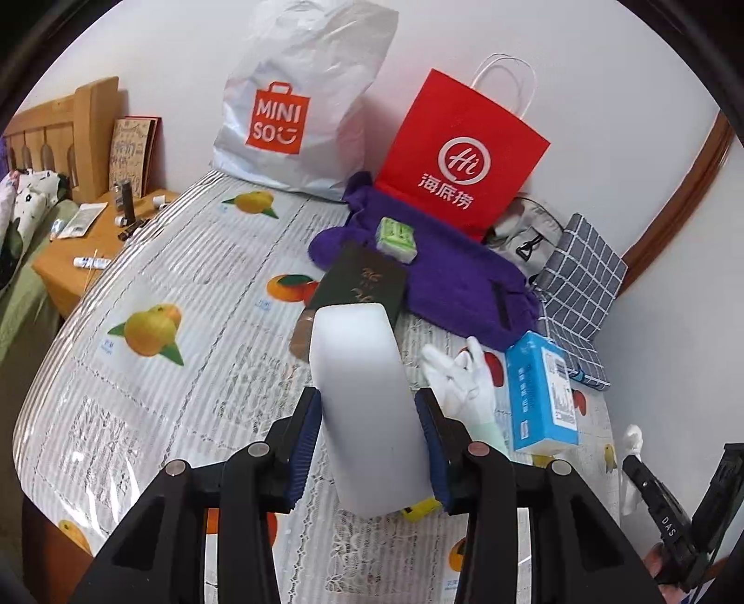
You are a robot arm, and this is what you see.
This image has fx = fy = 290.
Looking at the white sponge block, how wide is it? around 3.5 cm
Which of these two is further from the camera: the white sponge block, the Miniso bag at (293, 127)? the Miniso bag
